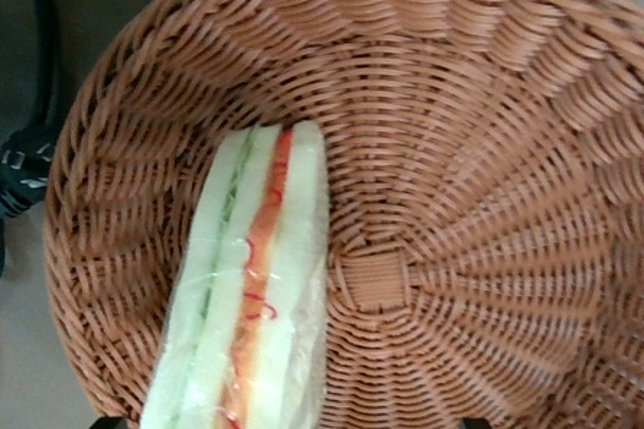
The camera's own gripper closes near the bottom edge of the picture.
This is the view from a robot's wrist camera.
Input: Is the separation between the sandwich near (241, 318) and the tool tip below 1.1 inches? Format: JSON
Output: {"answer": false}
